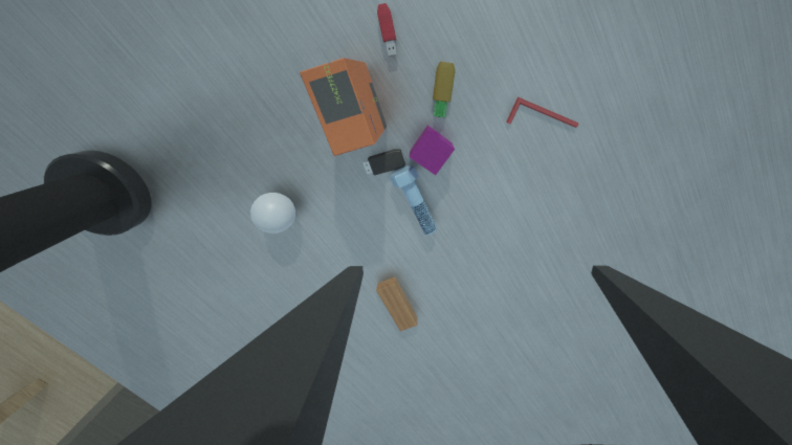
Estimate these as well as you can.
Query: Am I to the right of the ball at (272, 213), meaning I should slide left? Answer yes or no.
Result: yes
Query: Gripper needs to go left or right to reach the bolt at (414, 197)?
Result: It's left for the bolt at (414, 197).
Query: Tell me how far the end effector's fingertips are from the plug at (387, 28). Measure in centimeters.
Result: My estimate: 25.5 centimeters.
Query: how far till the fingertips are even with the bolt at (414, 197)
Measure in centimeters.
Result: 21.5 centimeters along the approach axis.
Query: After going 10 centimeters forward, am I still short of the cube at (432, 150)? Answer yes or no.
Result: yes
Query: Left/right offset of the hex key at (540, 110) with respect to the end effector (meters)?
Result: That's 0.093 meters right.
